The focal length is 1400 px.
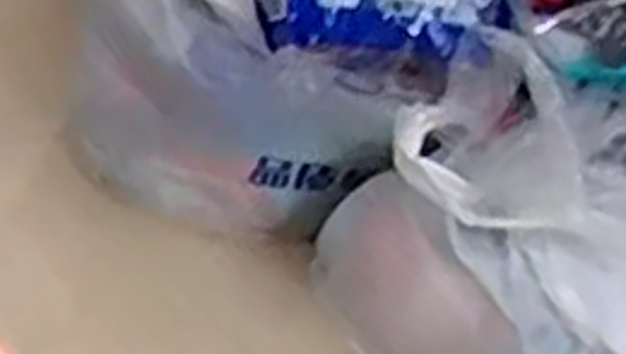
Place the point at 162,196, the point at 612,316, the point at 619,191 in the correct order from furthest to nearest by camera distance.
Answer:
1. the point at 162,196
2. the point at 619,191
3. the point at 612,316

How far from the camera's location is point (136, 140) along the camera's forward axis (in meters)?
1.12

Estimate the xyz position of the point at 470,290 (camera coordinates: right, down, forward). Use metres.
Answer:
(0.106, 0.076, 0.955)

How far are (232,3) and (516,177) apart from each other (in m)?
0.24

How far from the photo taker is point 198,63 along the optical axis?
3.475 feet

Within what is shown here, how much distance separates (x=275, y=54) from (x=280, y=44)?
0.044ft

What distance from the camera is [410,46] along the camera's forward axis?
1.00m

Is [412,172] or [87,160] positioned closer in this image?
[412,172]

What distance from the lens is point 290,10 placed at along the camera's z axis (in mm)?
990

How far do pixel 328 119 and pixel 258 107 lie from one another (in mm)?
53

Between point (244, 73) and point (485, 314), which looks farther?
point (244, 73)

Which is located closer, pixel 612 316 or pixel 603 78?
pixel 612 316

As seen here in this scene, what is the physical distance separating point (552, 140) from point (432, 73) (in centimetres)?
10.3

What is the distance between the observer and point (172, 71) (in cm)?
107.8

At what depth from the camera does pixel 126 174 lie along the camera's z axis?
1131mm

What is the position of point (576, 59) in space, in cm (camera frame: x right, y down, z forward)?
(19.4, -8.7, 103.1)

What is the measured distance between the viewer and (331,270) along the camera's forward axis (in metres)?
1.07

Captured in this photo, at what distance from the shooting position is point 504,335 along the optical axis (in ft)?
3.08

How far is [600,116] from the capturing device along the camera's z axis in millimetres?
1043

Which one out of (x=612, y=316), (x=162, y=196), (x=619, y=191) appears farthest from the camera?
(x=162, y=196)

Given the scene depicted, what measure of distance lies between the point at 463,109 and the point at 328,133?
0.10m

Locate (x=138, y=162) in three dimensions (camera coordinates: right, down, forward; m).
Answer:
(-0.141, -0.012, 1.130)

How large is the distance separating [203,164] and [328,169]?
0.331ft
